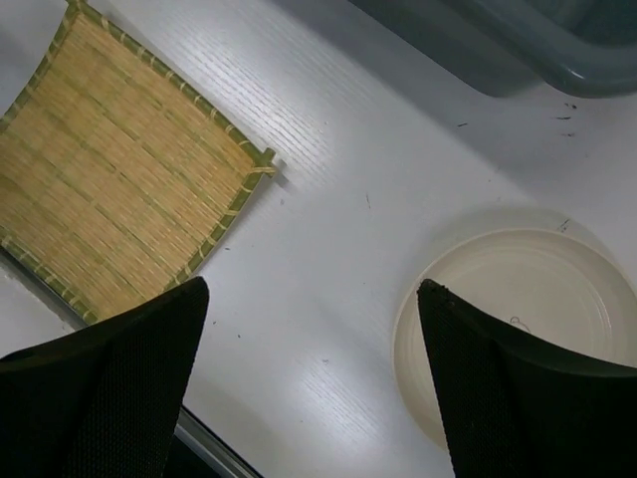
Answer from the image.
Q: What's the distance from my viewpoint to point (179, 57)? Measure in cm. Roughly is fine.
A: I'd estimate 32 cm.
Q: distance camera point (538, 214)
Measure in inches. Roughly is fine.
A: Point (538, 214) sits about 12 in away.
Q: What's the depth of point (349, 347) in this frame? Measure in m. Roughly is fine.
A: About 0.33 m from the camera.
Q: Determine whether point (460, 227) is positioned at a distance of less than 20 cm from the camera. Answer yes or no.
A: no
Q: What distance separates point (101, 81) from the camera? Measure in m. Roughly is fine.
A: That's 0.33 m.
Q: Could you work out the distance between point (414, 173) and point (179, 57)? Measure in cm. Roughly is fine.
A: Close to 22 cm.
